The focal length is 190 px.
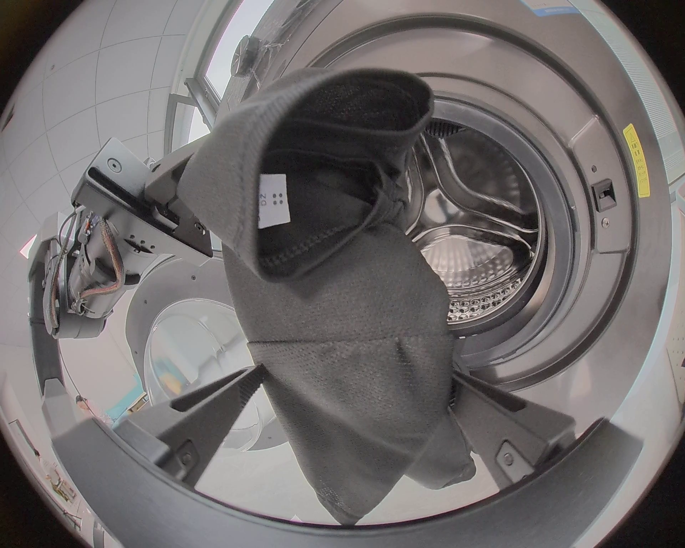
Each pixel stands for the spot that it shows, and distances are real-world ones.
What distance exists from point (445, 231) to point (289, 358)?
0.449m

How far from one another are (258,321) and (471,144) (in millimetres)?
473

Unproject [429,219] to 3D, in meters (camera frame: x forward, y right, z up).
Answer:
(0.411, 0.209, 0.131)

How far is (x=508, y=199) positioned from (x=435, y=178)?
17.0cm

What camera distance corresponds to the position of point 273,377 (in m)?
0.086

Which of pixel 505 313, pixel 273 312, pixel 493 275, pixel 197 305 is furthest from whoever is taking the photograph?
pixel 493 275

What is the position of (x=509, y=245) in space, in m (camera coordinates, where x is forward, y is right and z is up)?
(0.331, 0.380, 0.065)

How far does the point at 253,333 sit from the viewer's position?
8.8 centimetres

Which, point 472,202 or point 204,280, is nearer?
point 204,280

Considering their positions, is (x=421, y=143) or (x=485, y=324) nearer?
(x=485, y=324)

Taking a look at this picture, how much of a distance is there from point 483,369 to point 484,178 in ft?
1.204

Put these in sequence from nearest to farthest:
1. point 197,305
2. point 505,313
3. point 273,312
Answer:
point 273,312
point 505,313
point 197,305

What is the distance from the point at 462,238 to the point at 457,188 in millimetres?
121

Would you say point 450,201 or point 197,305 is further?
point 450,201

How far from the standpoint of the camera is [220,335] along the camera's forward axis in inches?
10.47

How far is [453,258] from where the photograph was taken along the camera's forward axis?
0.427 meters

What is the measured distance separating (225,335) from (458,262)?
52.8 cm

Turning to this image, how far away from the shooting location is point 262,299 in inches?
3.20

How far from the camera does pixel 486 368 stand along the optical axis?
184 millimetres

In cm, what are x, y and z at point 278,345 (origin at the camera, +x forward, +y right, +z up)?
(8.0, -3.0, -3.4)

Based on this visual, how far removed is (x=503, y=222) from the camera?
1.047ft

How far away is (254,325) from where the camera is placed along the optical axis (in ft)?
0.282

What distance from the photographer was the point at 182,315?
0.255 meters
